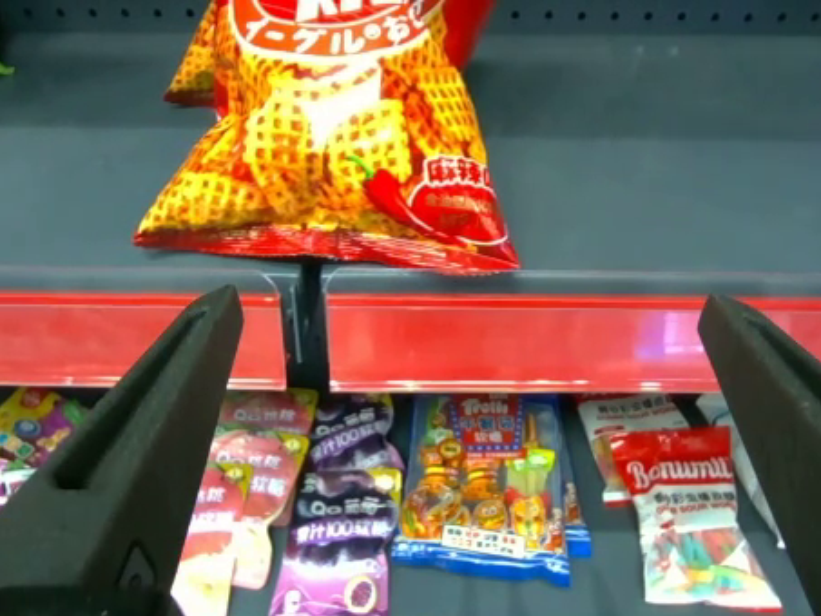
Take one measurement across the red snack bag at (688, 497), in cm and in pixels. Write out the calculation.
Real size ≈ 17.6 cm
Edge pixels: (674, 430), (713, 605)
Apparent size = √((713 − 674)² + (605 − 430)²) = 179 px
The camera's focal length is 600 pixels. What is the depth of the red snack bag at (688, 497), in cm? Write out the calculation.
Distance from the camera = focal length × real size / apparent size = 600 × 17.6 / 179 = 59.0 cm
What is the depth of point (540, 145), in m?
0.319
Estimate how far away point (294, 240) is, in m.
0.223
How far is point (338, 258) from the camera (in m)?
0.225
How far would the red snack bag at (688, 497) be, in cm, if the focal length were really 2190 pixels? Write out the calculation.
Distance from the camera = focal length × real size / apparent size = 2190 × 17.6 / 179 = 215.3 cm
